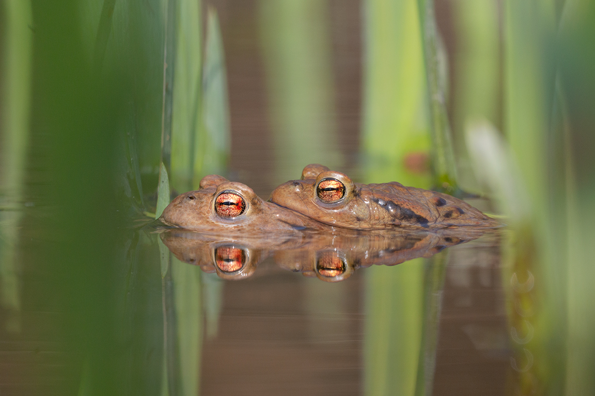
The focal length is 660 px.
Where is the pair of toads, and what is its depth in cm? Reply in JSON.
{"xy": [317, 207], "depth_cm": 20.0}
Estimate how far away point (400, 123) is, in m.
0.277
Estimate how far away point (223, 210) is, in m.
0.192
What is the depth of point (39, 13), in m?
0.139
